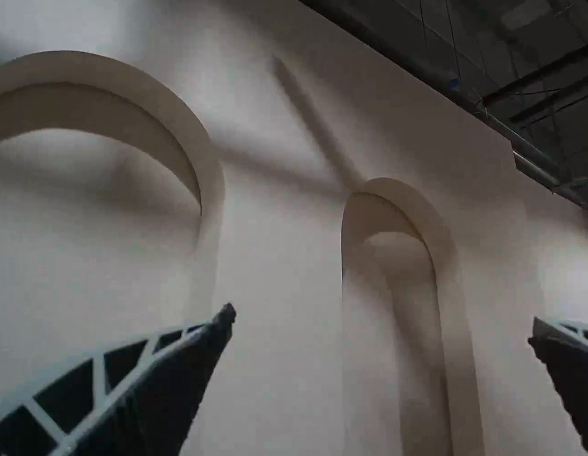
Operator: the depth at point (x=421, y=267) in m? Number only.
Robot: 2.31
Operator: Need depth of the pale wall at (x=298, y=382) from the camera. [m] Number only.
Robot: 1.46
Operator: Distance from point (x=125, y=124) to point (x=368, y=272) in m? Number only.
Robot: 1.20
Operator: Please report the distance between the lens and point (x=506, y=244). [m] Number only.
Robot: 2.55
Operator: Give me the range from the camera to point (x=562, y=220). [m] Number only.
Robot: 3.79
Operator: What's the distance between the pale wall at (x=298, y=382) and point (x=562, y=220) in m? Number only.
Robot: 3.48
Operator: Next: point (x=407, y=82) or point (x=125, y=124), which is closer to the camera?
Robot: point (x=125, y=124)
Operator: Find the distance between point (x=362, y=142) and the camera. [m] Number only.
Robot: 2.06
